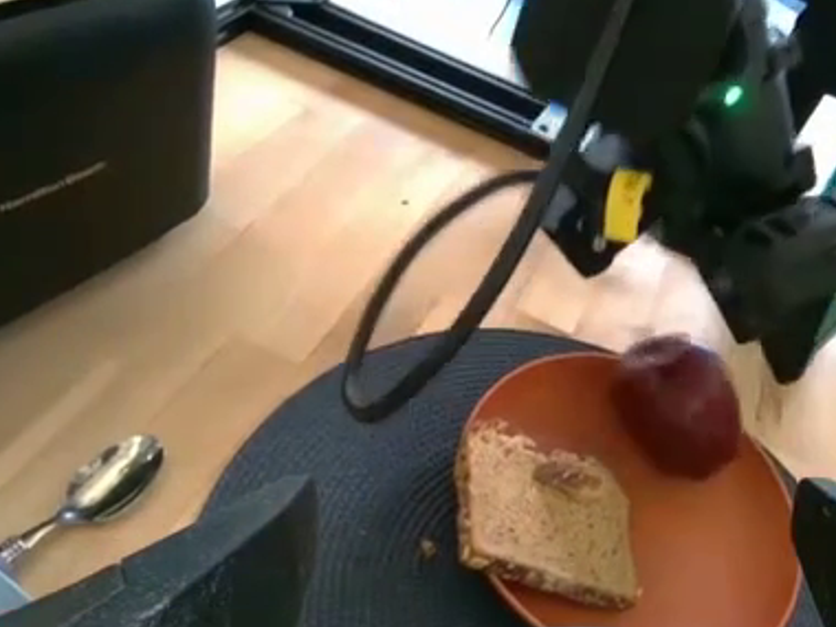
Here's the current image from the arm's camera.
**A vertical line sweeps across the photo from right to left. Which does it reach last, the small red fruit at [678, 403] or the brown toast slice at [546, 518]?**
the brown toast slice

**Turn this photo 90° to the right: does the metal spoon at [95, 493] end up above or below the small red fruit at [678, 403]?**
above

**Sweeping the brown toast slice at [546, 518] away from the metal spoon at [95, 493] means moving it which way in the image, right or left?**
right

**If pixels are streamed from the bottom row upward, does the brown toast slice at [546, 518] arrive after the small red fruit at [678, 403]?**
no

